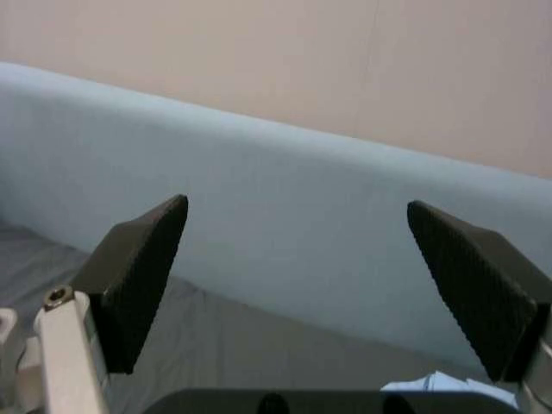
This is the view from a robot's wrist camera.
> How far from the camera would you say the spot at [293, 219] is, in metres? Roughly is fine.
Approximately 0.62 metres.
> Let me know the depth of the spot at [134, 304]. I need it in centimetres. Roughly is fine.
Approximately 9 centimetres.
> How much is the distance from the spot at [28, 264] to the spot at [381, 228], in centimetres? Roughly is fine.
Approximately 87 centimetres.
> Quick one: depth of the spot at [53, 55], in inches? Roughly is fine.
Approximately 32 inches.
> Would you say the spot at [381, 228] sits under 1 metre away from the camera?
Yes.
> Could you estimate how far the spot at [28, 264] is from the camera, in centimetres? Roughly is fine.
Approximately 72 centimetres.
